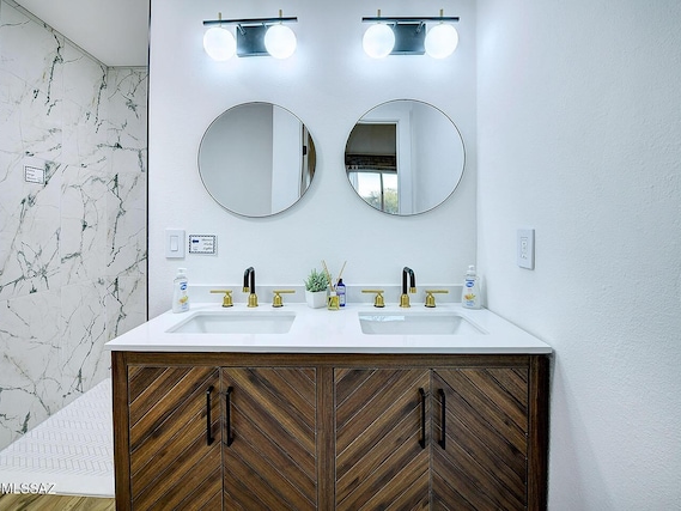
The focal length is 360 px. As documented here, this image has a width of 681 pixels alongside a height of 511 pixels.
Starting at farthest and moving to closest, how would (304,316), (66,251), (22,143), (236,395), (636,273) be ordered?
(66,251)
(22,143)
(304,316)
(236,395)
(636,273)

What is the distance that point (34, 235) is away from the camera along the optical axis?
2.14 metres

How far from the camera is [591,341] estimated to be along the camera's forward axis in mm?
937

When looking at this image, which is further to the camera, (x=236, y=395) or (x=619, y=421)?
(x=236, y=395)

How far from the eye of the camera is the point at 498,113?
1.48m

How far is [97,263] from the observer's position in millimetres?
2705

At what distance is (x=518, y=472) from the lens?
113 cm

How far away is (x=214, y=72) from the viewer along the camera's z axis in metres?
1.72

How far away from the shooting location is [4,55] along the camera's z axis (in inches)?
75.6

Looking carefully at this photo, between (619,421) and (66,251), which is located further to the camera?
(66,251)

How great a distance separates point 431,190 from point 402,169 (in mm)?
172

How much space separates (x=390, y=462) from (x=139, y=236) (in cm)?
258

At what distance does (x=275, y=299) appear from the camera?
165cm

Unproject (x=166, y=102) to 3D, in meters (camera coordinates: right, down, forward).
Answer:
(-0.83, -0.73, 1.71)

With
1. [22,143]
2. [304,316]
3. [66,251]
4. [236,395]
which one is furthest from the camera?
[66,251]

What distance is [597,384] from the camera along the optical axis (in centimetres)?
91

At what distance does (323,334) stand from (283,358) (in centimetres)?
17

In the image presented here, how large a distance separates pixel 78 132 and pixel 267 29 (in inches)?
67.7

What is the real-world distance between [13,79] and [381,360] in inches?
98.1

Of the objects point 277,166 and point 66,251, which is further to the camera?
point 66,251

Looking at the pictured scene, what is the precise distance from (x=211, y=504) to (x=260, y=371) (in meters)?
0.46

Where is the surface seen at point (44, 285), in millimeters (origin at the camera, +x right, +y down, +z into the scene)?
(-1859, 188, 2238)

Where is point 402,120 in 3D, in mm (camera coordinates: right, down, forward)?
(295, -643, 1713)
